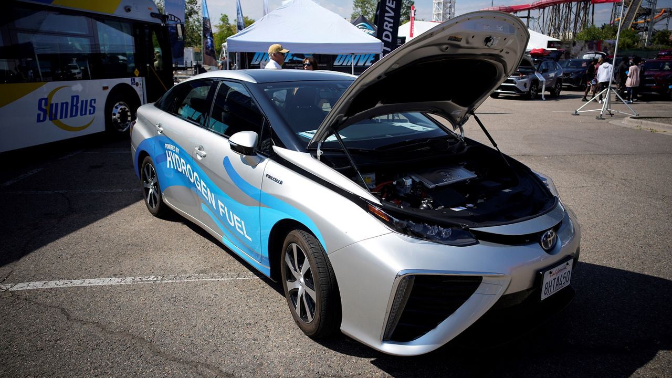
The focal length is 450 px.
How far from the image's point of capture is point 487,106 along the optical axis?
1762 centimetres

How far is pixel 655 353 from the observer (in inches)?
107

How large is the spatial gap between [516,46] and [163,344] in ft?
9.91

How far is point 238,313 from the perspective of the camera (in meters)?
3.18

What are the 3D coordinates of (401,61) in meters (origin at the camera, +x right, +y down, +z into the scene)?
(0.38, -0.75, 2.65)

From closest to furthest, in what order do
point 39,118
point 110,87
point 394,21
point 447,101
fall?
point 447,101 → point 39,118 → point 110,87 → point 394,21

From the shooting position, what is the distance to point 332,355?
8.93 feet

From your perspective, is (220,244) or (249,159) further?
(220,244)

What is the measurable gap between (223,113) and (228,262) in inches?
51.3

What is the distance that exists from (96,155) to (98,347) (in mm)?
6492

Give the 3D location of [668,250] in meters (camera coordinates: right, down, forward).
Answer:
(3.12, 0.58, 4.22)

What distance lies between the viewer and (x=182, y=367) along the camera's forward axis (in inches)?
102

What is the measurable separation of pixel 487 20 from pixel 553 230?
1.29 meters

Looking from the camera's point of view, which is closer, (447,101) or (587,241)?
(447,101)

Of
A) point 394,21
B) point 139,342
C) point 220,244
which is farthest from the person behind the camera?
point 394,21

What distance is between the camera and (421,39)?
2473 millimetres

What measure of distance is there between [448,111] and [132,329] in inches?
113

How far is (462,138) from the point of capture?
12.6 ft

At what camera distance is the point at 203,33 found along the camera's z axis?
2438cm

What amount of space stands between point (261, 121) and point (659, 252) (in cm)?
382

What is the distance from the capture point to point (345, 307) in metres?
2.50

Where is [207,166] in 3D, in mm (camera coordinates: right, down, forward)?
(-1059, -183, 3697)

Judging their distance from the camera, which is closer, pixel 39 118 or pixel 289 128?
pixel 289 128
